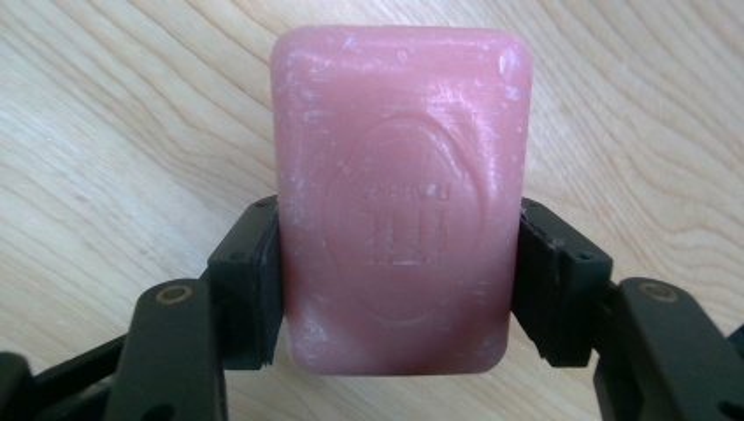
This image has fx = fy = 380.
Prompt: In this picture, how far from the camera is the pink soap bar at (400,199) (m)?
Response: roughly 0.072 m

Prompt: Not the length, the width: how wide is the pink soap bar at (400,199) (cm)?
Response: roughly 4.7 cm

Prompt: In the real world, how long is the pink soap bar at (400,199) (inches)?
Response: roughly 2.7 in

